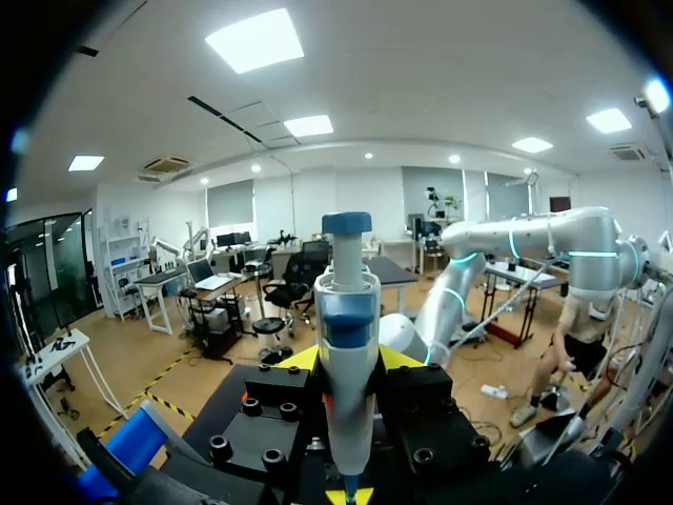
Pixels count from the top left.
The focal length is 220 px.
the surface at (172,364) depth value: 1.63 metres
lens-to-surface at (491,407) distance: 1.09 metres
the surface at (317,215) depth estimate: 5.03 metres
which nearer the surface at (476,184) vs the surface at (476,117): the surface at (476,117)
